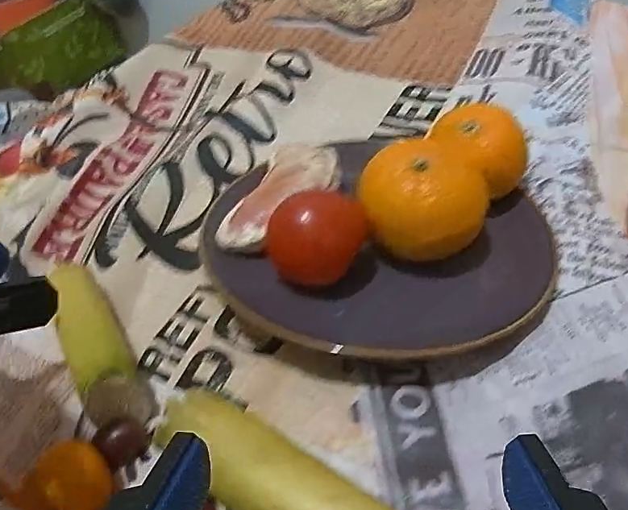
Input: distance from camera to the point at 322,405? Report lengths in metres.
Output: Seen from the camera, the point at 322,405 lies at a depth of 0.207 metres.
Input: Find the difference in distance from the camera, the point at 513,199 versus the point at 611,367. Report lengths in metres.
Output: The range offset of the point at 513,199 beyond the point at 611,367 is 0.088 metres.
Input: Can you tell how much farther the camera is from the point at 318,33 than from the point at 264,432? Report lengths in metres.
Output: Compared with the point at 264,432, the point at 318,33 is farther from the lens by 0.292 metres.
Input: How far from the camera would you say the point at 121,296 is? Report lengths in metres.
Output: The point at 121,296 sits 0.279 metres from the camera.
